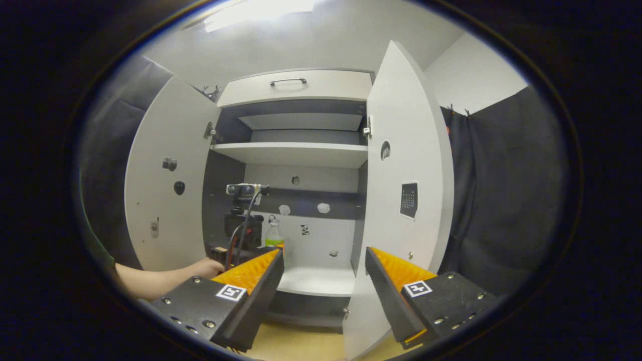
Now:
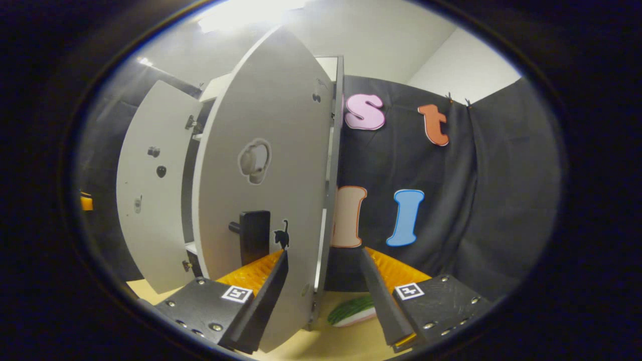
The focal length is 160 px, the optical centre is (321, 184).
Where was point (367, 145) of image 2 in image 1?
hidden
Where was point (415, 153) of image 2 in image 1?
hidden
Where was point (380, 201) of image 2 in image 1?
hidden
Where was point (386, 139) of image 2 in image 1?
hidden
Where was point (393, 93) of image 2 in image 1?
hidden
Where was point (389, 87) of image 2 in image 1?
hidden
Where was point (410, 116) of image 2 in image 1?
hidden
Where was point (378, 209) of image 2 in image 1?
hidden
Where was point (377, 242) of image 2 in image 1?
hidden
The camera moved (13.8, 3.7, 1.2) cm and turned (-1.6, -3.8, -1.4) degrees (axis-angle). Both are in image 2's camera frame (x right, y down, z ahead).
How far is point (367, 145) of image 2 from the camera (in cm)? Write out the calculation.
Same point in image 1: hidden, so can't triangulate
Depth by eye ≈ 64.6 cm
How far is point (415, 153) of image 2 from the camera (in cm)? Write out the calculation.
Same point in image 1: hidden, so can't triangulate
Depth by eye ≈ 62.5 cm
